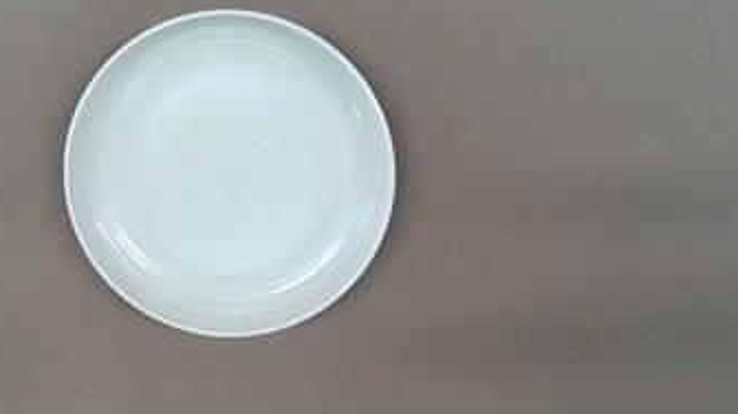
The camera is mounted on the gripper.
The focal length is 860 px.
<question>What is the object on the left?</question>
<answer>A round, pale plate</answer>
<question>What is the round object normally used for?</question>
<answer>Serving food</answer>
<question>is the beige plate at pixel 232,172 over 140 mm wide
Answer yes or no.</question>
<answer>Yes</answer>
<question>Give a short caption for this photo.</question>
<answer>Empty pale plate on a brown surface</answer>
